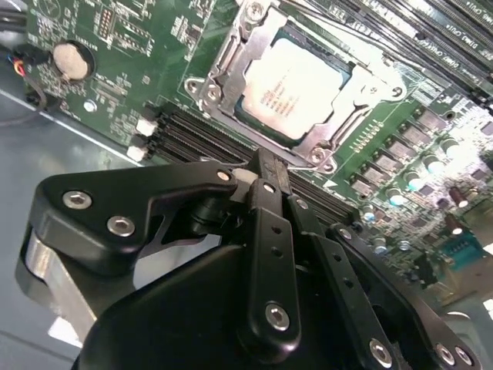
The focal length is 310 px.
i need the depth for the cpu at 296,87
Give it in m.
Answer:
0.158 m
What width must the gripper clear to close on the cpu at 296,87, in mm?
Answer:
49 mm
